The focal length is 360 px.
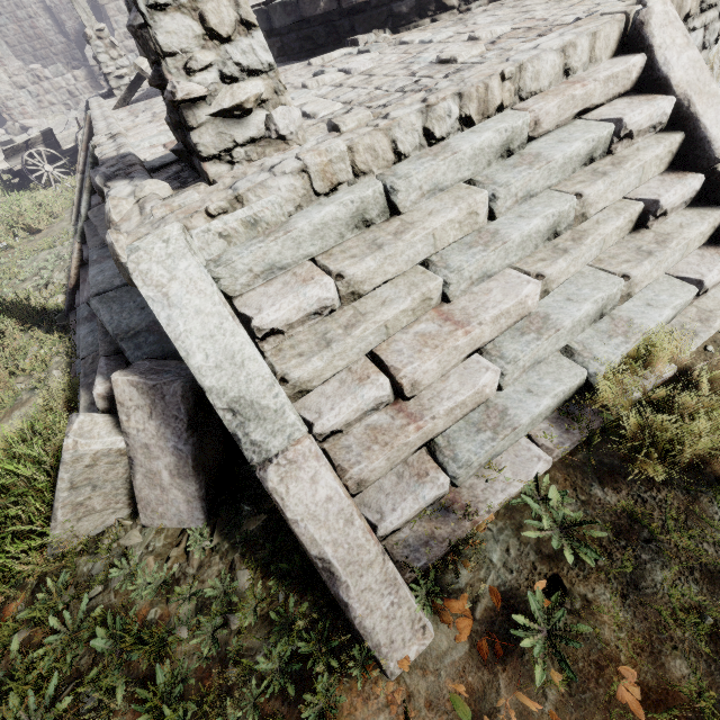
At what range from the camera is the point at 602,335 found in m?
2.42

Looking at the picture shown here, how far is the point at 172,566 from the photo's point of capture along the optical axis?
7.53 feet

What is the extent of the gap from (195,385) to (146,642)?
146 cm

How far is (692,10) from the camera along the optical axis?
279 centimetres

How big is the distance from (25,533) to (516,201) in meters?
4.23

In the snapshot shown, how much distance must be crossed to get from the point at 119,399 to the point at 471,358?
218cm

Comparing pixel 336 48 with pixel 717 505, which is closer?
pixel 717 505

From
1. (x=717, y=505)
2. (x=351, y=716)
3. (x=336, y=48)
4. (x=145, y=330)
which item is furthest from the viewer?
(x=336, y=48)

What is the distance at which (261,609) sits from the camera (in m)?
2.02

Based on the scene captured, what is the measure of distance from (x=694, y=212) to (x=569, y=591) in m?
2.79

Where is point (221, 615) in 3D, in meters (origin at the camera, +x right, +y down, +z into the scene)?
(-0.79, 1.45, 2.04)

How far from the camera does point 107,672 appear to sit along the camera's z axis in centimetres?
195

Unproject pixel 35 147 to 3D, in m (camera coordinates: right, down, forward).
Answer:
(-9.51, -6.21, 10.55)

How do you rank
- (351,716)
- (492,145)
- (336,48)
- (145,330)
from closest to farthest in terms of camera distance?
(351,716) < (492,145) < (145,330) < (336,48)

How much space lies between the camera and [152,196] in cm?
214

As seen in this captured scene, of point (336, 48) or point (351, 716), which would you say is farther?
point (336, 48)

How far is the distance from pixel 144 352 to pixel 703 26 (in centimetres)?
514

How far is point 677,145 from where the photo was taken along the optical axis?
8.52ft

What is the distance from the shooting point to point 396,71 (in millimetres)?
3424

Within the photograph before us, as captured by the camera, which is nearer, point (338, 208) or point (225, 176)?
point (338, 208)

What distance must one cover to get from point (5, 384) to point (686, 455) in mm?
5961

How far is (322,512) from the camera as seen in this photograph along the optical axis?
5.77 feet

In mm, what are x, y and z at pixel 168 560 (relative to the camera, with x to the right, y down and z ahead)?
(-1239, 1298, 2326)
